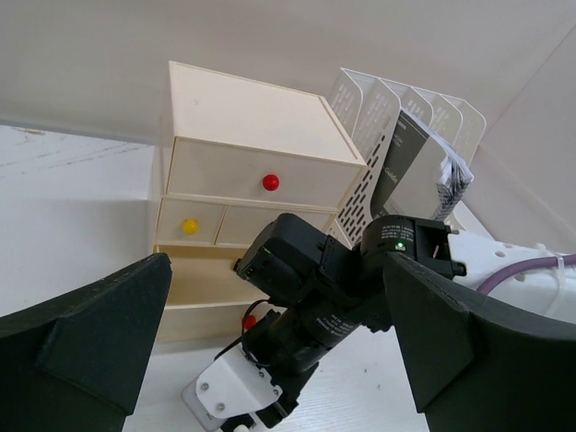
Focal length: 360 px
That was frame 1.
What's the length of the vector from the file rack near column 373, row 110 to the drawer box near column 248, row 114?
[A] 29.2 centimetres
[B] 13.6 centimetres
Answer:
[A] 29.2 centimetres
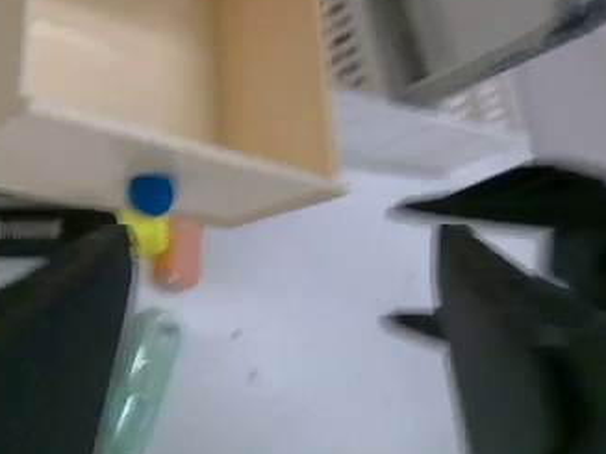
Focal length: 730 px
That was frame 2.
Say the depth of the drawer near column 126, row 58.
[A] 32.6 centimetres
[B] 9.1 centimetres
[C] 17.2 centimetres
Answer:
[A] 32.6 centimetres
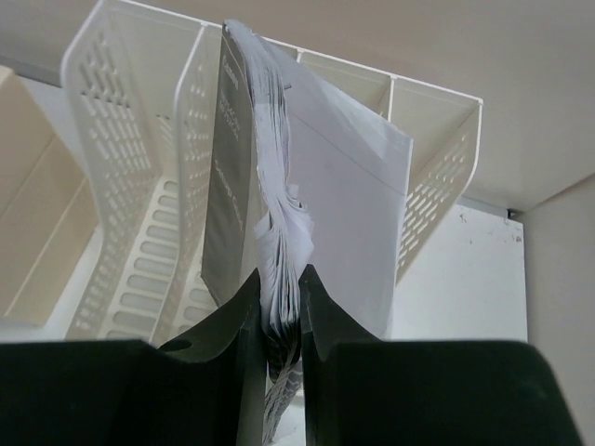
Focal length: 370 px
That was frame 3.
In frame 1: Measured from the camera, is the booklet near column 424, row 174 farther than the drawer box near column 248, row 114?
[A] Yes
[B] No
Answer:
[A] Yes
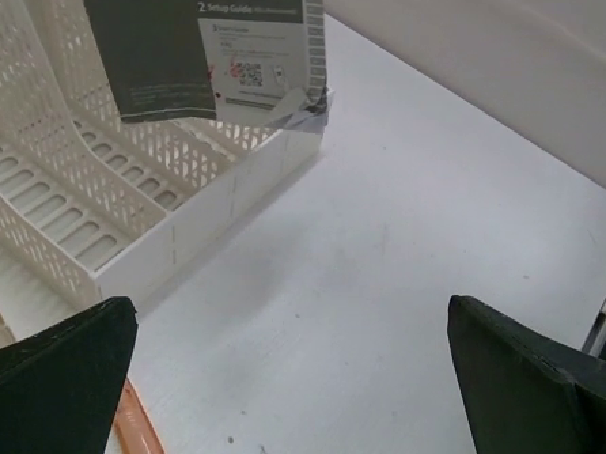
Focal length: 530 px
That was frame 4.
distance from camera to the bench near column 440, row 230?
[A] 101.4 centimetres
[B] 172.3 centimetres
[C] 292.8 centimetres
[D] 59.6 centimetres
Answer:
[D] 59.6 centimetres
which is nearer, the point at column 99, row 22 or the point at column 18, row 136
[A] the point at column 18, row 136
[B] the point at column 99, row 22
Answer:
[B] the point at column 99, row 22
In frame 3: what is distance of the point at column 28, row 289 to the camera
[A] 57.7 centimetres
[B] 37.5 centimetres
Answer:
[B] 37.5 centimetres
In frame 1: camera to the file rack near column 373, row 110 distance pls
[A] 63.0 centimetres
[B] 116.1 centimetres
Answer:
[A] 63.0 centimetres
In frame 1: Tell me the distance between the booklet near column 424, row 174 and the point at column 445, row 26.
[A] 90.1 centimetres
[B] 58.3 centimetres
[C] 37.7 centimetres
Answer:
[C] 37.7 centimetres
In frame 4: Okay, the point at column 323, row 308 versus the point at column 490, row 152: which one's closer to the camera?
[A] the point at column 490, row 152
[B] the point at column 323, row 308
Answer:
[B] the point at column 323, row 308
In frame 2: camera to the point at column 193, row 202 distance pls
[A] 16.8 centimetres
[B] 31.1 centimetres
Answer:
[B] 31.1 centimetres
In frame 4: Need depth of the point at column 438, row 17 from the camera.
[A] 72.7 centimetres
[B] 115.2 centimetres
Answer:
[A] 72.7 centimetres
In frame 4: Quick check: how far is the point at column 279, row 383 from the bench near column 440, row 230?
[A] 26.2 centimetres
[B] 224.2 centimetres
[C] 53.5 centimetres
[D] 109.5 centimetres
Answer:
[A] 26.2 centimetres
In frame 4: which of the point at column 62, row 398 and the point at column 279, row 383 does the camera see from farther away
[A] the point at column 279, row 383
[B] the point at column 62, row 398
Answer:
[A] the point at column 279, row 383
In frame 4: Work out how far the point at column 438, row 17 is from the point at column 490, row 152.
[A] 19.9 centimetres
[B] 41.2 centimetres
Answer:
[A] 19.9 centimetres
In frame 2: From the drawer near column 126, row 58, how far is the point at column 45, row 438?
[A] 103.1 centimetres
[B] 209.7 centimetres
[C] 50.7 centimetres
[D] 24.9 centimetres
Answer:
[D] 24.9 centimetres
